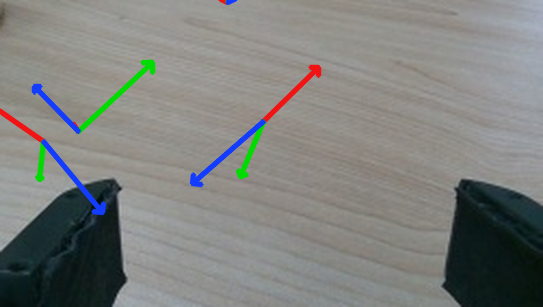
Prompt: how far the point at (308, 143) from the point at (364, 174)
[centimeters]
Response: roughly 2.7 centimetres

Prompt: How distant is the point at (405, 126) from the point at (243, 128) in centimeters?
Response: They're about 7.1 centimetres apart.

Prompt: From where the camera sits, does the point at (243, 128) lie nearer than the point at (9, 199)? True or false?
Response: False.

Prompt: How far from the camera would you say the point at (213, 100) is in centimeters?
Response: Roughly 21.8 centimetres from the viewpoint.

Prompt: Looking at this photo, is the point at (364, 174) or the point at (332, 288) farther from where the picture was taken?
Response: The point at (364, 174) is the farther one.

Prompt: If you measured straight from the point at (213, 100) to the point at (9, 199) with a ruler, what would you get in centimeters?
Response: Around 9.6 centimetres.

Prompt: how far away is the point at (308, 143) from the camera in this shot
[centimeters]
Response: Somewhere near 20.2 centimetres.

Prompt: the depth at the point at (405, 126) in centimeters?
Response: The point at (405, 126) sits about 21.0 centimetres away.

